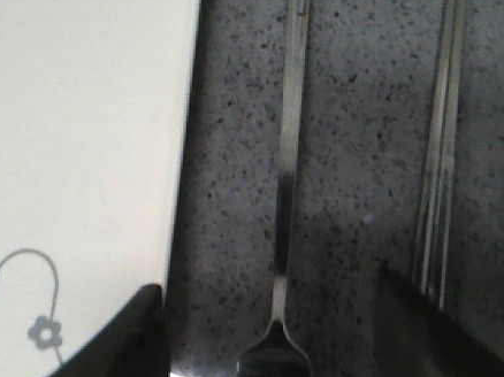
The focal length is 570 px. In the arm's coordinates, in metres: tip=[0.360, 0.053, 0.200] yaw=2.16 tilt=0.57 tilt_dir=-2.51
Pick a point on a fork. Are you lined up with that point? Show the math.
Fork: pixel (273, 368)
Spot straight below the gripper: (282, 306)
Gap right in the image: about -0.003 m
Gap up in the image: about -0.019 m
Image right, in the arm's axes = (cos(yaw), sin(yaw)) = (cos(2.16), sin(2.16)) = (-0.556, 0.831)
Image up, in the arm's axes = (-sin(yaw), cos(yaw)) = (-0.831, -0.556)
Move = gap right * image right + gap up * image up = -0.003 * (-0.556, 0.831) + (-0.019) * (-0.831, -0.556) = (0.017, 0.008) m
Target = tip + move = (0.360, 0.053) + (0.017, 0.008) = (0.377, 0.061) m
Length of the move = sqrt(0.017^2 + 0.008^2) = 0.019 m
Lined up (within 0.02 m)? 0.019 < 0.02, so yes
